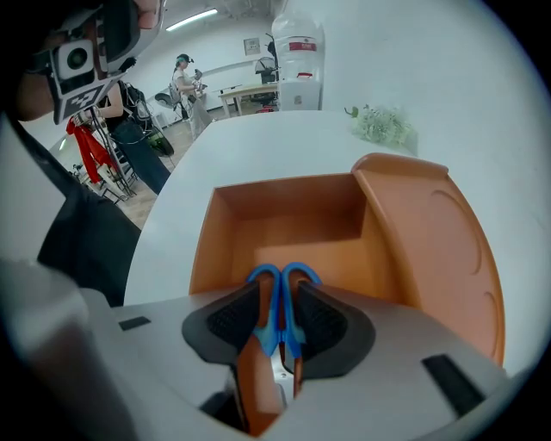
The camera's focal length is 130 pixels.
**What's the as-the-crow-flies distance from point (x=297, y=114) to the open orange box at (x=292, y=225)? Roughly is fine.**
approximately 39 cm

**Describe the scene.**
A gripper holds blue-handled scissors over an open orange box on a white table, with its lid leaning to the right. A small plant and a large clear water bottle are further back. People and more furniture are visible in the room behind.

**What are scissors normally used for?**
Cutting paper and similar materials

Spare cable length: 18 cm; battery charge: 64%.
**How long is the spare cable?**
18 cm

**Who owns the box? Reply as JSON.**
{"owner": null, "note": "can't tell from the photo"}

